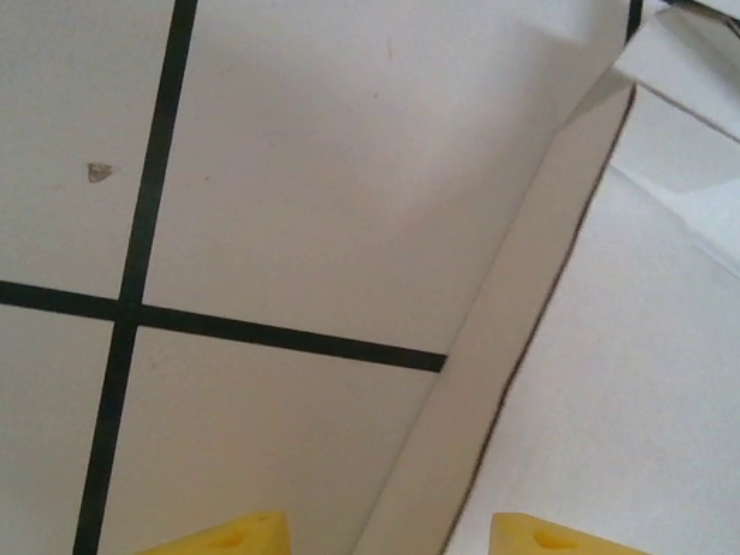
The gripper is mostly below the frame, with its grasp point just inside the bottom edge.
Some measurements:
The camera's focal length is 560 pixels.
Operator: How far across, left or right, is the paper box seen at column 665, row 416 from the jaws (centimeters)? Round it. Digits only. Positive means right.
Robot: +7
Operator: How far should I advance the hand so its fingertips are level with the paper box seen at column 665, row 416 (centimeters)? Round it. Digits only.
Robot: 4
